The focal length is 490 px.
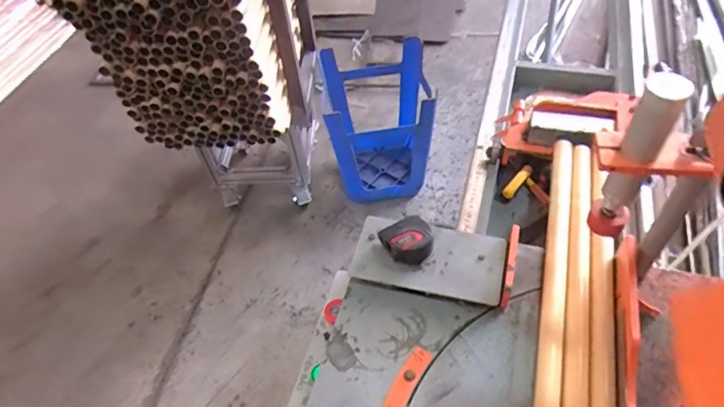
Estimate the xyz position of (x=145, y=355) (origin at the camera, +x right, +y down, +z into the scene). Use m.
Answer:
(-0.599, 0.420, 1.362)

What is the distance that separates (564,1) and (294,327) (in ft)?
6.334

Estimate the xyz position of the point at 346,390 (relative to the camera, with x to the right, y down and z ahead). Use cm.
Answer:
(-1.9, 22.9, 60.1)

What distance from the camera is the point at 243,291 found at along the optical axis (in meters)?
1.461

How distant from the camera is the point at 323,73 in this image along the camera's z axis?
157.0 centimetres

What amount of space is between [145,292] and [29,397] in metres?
0.381

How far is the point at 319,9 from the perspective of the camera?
227.8 cm

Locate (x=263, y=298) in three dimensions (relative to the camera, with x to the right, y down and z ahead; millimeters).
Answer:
(-288, 277, 1436)

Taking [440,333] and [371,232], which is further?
[371,232]

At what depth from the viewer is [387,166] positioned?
5.732 feet

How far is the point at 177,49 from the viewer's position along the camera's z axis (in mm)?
1027

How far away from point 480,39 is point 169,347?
68.42 inches

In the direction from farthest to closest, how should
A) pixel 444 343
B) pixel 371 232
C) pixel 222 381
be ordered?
pixel 222 381, pixel 371 232, pixel 444 343

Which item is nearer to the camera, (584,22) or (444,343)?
(444,343)

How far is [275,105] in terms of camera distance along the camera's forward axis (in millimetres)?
1270

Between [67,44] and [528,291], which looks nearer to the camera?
[528,291]

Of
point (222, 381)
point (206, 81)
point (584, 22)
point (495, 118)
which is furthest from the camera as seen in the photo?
point (584, 22)

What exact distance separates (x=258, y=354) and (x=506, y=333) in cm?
87.8

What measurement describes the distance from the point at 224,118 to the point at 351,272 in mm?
684

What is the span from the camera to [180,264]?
1484 mm

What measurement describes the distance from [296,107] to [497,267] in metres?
0.878

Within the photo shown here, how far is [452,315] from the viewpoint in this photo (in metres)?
0.644

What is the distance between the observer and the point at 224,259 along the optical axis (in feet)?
4.989
